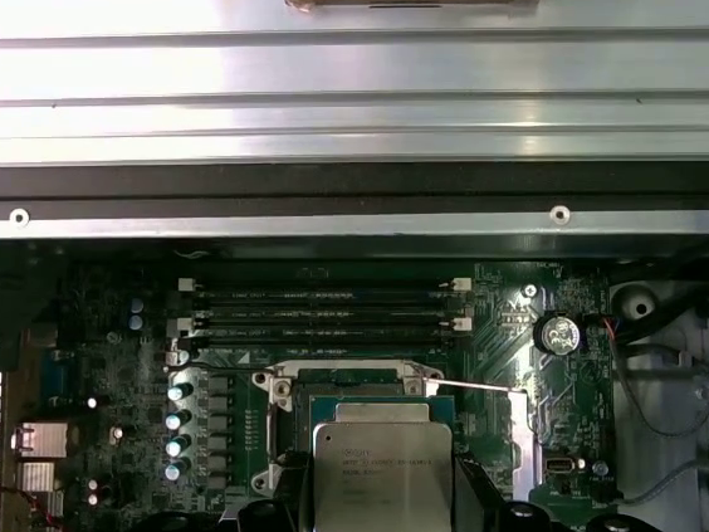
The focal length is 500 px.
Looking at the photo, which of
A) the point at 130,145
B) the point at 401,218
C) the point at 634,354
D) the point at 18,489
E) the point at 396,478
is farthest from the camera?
the point at 130,145

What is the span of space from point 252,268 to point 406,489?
160 mm

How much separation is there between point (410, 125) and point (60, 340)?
22.8cm

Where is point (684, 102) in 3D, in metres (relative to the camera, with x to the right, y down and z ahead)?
(0.199, -0.099, 0.298)

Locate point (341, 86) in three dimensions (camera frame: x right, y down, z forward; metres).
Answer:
(-0.008, -0.110, 0.304)

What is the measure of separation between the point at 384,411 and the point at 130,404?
0.583 feet

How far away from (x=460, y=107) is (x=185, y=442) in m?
0.248

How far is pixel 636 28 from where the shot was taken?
0.303 meters

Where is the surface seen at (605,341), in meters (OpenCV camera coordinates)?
(0.136, 0.041, 0.268)

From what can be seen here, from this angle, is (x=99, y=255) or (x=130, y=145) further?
(x=130, y=145)

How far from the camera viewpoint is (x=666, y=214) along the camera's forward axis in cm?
12.4

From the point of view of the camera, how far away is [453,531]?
147 mm

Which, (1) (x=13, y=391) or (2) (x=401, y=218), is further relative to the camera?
(1) (x=13, y=391)

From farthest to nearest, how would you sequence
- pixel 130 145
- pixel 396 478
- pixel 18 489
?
pixel 130 145 → pixel 18 489 → pixel 396 478

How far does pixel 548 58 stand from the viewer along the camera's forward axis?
303 millimetres

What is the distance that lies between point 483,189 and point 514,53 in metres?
0.221

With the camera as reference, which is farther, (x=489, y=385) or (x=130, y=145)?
(x=130, y=145)

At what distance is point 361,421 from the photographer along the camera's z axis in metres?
0.151

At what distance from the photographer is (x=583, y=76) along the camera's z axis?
30.2 cm

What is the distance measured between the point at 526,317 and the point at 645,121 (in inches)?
5.68

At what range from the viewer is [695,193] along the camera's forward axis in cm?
12.3

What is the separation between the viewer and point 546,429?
264mm

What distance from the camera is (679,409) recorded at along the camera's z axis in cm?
27.7
